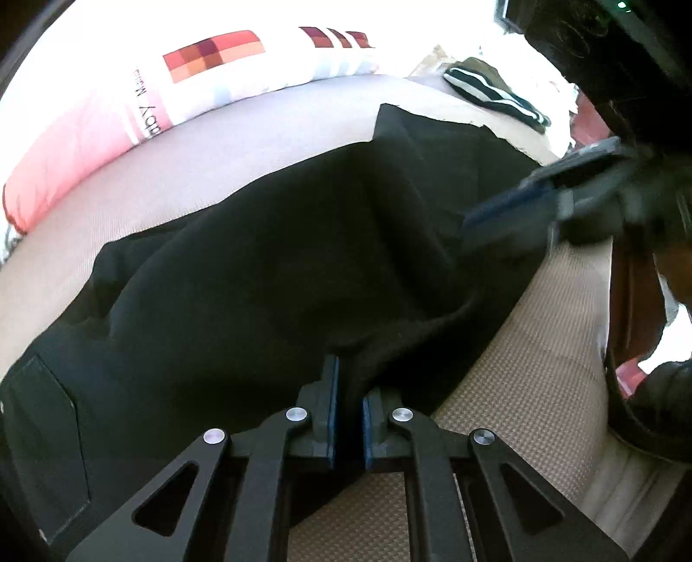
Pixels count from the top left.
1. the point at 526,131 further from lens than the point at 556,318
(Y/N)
Y
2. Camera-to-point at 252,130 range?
The camera is 28.9 centimeters from the point at 252,130.
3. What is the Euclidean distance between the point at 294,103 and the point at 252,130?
The distance is about 12.3 centimeters.
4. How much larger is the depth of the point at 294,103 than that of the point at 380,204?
Around 18.3 centimeters, I think.
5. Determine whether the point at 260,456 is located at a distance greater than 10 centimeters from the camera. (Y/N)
N
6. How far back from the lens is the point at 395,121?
Maybe 29.6 centimeters.
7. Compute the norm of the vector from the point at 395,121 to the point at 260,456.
I get 37.0 centimeters.
